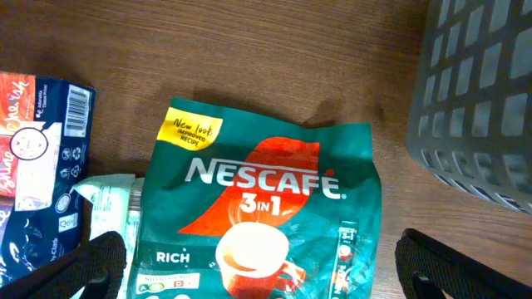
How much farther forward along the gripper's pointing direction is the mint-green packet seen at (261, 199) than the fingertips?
The forward offset of the mint-green packet seen at (261, 199) from the gripper's fingertips along the tool axis is 0.10 meters.
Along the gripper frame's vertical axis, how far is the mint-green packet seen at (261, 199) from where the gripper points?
The up/down move of the end effector in its own frame that lines it up with the mint-green packet seen at (261, 199) is 0.06 meters down.
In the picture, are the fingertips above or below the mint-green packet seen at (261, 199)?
In the picture, the fingertips are below the mint-green packet seen at (261, 199).
